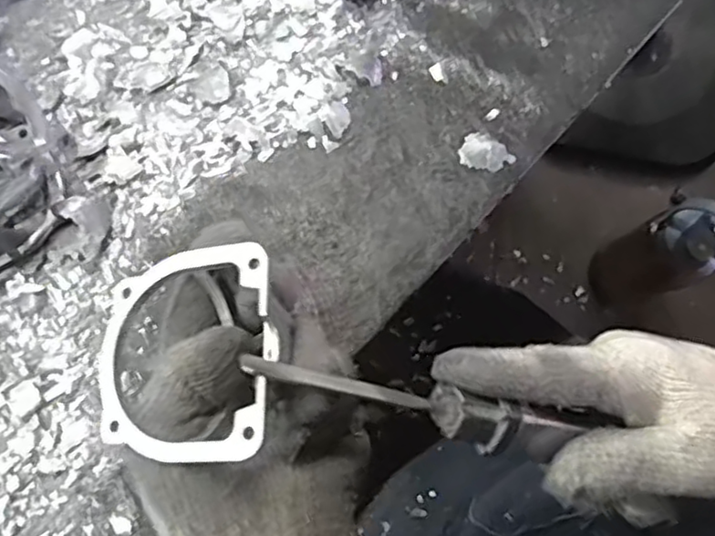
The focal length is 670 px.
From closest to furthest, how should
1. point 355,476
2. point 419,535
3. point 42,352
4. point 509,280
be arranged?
point 355,476
point 42,352
point 419,535
point 509,280

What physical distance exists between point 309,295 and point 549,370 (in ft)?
0.498

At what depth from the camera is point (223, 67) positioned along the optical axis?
0.421m

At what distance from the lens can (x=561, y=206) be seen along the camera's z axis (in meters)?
1.234

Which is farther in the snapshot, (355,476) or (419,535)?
(419,535)

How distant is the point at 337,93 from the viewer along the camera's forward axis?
16.39 inches

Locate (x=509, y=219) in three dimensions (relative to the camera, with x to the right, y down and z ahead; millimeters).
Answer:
(274, -88, 1211)

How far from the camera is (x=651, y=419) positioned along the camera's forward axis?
1.007 feet

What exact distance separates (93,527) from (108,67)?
0.277 m

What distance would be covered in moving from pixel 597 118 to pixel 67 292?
3.513 ft

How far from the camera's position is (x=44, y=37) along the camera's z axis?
42.9 centimetres

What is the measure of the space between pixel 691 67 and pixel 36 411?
1.307 m

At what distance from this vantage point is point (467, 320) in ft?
2.175

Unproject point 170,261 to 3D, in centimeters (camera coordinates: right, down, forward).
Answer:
(-8.0, -0.3, 28.6)

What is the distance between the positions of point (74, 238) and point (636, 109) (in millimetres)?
1128

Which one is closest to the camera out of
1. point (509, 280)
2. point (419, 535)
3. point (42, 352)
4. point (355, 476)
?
point (355, 476)

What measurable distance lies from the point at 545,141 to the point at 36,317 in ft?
1.064

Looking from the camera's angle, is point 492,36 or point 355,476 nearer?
point 355,476

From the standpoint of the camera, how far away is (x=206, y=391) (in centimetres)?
28.2

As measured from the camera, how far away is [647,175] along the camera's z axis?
126.6cm

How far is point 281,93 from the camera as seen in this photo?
41.7 cm

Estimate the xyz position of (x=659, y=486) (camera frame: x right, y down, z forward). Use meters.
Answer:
(0.134, 0.097, 0.298)

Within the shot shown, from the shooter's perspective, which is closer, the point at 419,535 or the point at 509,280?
the point at 419,535
